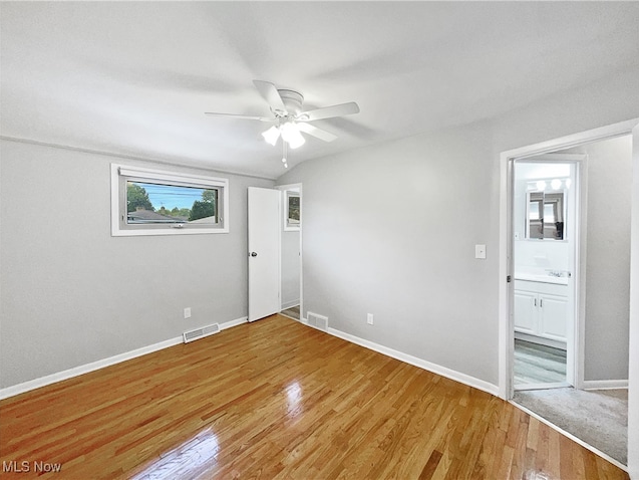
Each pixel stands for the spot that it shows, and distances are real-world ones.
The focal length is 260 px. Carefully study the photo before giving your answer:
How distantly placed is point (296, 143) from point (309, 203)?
5.91 ft

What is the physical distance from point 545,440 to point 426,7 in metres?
2.67

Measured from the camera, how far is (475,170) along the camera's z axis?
2.33 m

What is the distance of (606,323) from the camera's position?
90.7 inches

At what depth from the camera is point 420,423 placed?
6.32 ft

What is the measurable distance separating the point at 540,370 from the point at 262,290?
3471 millimetres

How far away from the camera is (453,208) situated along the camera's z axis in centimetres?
247

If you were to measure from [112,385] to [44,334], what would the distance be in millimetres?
773

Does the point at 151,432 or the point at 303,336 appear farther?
the point at 303,336

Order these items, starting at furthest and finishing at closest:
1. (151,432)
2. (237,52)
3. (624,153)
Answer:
(624,153), (151,432), (237,52)

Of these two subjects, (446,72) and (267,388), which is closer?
(446,72)

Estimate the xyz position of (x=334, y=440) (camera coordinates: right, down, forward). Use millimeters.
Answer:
(102, 1350, 1776)

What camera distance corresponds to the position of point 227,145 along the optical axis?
2.91 metres

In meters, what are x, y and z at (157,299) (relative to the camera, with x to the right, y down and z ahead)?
(-1.91, 0.71, 3.13)

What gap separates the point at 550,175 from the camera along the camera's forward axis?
133 inches

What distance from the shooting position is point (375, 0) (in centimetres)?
114

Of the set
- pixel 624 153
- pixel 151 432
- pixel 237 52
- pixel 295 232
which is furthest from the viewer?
pixel 295 232

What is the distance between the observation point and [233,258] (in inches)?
151

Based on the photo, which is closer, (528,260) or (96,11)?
(96,11)

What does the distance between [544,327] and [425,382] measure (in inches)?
72.0

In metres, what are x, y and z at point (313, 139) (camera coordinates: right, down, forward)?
(-0.07, -1.12, 2.92)

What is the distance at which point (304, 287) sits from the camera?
3.92m

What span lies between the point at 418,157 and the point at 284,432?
2.66 metres
